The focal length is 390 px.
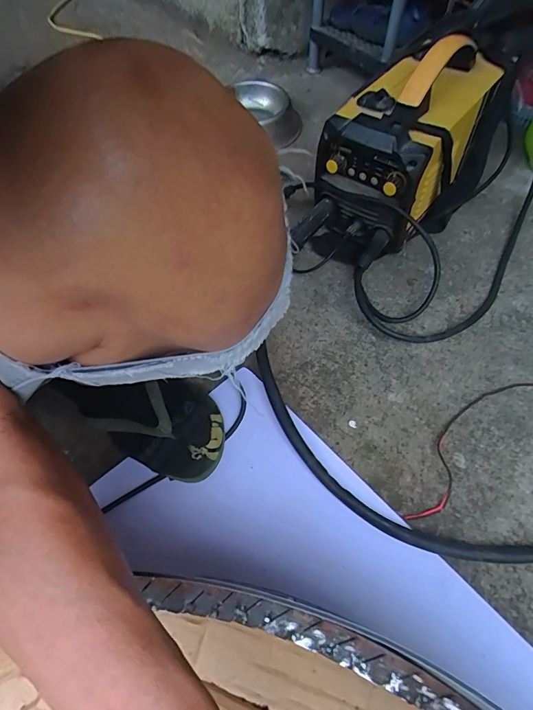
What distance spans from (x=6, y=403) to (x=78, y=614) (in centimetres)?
11.9

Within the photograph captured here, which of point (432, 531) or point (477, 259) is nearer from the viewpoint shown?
point (432, 531)

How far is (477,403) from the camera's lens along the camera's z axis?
49.3cm

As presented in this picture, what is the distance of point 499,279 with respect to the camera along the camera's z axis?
59.1 cm

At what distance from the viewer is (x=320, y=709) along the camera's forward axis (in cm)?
33.7

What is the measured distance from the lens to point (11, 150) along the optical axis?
4.73 inches

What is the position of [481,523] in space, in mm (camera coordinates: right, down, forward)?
(231, 181, 423)

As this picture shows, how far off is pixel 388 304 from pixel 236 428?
28.7cm

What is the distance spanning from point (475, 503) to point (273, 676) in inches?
10.58

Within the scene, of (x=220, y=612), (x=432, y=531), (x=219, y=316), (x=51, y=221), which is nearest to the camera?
(x=51, y=221)

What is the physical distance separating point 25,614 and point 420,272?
59.9 cm

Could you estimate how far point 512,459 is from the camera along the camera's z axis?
45.8cm

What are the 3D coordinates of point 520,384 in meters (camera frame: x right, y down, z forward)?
(0.325, 0.038, 0.505)

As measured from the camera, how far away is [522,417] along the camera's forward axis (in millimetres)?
486

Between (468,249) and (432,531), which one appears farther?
(468,249)

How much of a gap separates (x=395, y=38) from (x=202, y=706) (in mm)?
999

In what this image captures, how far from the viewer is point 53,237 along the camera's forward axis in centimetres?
11.3

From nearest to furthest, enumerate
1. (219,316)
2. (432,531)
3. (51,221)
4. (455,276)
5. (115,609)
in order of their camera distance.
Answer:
(51,221)
(219,316)
(115,609)
(432,531)
(455,276)

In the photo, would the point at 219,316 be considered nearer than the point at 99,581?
Yes

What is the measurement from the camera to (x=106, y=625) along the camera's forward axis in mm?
198

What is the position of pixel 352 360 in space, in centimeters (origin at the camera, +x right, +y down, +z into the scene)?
(11.6, 0.7, 53.0)

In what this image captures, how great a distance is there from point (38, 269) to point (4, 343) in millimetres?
71

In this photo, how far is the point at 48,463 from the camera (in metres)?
0.23
